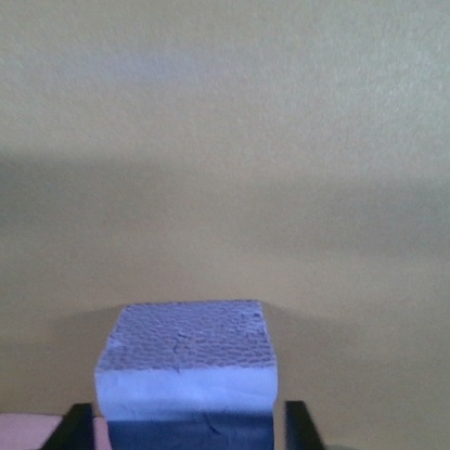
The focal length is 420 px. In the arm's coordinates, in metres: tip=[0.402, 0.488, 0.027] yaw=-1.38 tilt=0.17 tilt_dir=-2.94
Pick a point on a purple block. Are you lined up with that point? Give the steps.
Purple block: at (187, 419)
Spot straight below the gripper: (190, 414)
Gap right in the image ≈ 0.000 m
Gap up in the image ≈ 0.018 m
Image right, in the arm's axes = (cos(yaw), sin(yaw)) = (cos(-1.38), sin(-1.38)) = (0.190, -0.982)
Image up, in the arm's axes = (-sin(yaw), cos(yaw)) = (0.982, 0.190)
Move = gap right × image right + gap up × image up = 0.000 × (0.190, -0.982) + 0.018 × (0.982, 0.190) = (0.018, 0.003) m
Goal = tip + move = (0.402, 0.488) + (0.018, 0.003) = (0.420, 0.491) m
Distance to move = √(0.018² + 0.003²) = 0.018 m
Lined up (within 0.02 m)? 0.018 < 0.02, so yes
